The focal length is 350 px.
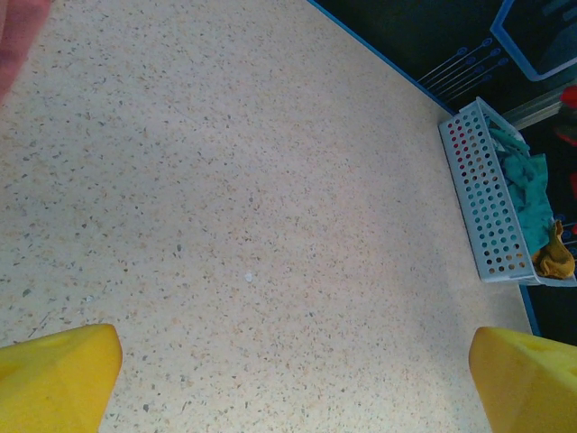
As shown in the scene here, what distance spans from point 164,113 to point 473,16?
1.895ft

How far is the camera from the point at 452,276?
1.723ft

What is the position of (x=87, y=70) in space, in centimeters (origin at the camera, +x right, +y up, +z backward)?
(-14.9, 10.8, -25.7)

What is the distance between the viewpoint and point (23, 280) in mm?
194

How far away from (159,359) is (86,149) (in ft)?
0.491

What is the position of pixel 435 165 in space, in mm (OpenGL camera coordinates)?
(258, 89, -616)

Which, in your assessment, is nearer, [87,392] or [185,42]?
[87,392]

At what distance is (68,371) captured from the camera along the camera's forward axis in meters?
0.074

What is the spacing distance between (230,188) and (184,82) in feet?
0.344

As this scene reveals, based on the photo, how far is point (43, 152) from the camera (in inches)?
8.71

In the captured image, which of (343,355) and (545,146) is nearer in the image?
(343,355)

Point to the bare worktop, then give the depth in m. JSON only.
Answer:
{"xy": [226, 180], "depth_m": 0.308}

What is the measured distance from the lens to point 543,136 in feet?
2.598

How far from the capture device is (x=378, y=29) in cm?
61.2

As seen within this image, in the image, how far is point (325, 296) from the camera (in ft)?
1.117

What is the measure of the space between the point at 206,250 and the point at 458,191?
523mm

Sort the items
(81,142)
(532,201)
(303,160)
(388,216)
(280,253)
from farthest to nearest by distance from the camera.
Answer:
(532,201)
(388,216)
(303,160)
(280,253)
(81,142)

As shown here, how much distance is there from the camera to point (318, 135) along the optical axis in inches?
16.51
